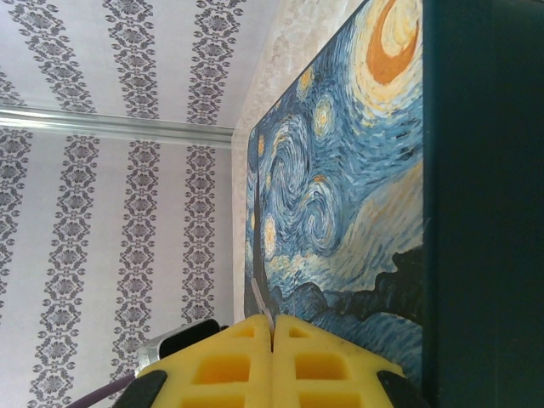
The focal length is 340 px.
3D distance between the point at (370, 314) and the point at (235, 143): 0.677 meters
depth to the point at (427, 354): 0.064 meters
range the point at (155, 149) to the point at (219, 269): 0.328 meters
